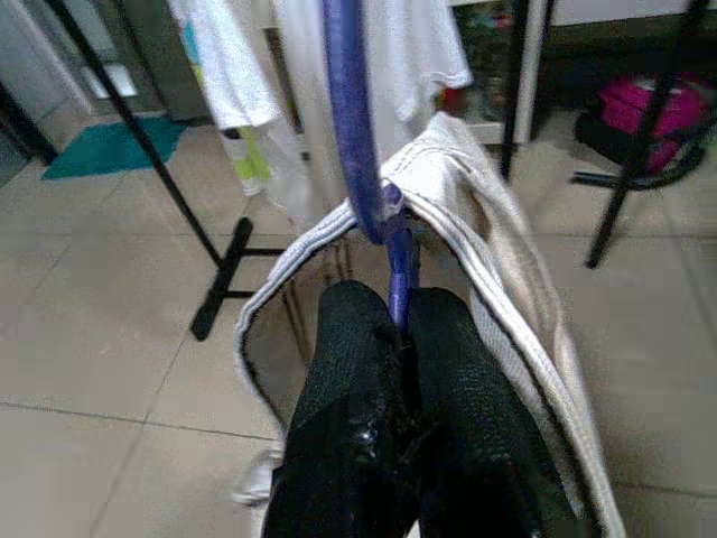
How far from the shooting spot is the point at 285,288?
0.381ft

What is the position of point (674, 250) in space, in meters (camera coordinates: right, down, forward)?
(0.660, -0.030, 0.931)

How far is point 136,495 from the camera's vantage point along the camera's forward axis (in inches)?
32.28

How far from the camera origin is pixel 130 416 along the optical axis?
91.9 centimetres

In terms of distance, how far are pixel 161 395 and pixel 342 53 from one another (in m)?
1.006

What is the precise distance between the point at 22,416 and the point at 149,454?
0.347 m

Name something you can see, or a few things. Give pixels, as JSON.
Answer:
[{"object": "purple hanger", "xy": [361, 133]}]

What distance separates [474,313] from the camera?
0.308 feet

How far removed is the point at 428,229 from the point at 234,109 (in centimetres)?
55.7

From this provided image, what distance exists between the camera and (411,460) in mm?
61

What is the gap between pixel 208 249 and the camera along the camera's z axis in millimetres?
1029

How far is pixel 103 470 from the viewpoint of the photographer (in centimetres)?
86.4

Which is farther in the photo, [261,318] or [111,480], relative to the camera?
[111,480]

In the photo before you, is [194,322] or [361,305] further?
[194,322]

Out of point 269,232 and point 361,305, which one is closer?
point 361,305

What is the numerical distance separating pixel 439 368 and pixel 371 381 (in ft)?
0.040

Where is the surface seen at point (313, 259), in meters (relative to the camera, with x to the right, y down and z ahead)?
(-0.011, -0.001, 0.111)

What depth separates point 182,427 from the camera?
88.0 cm
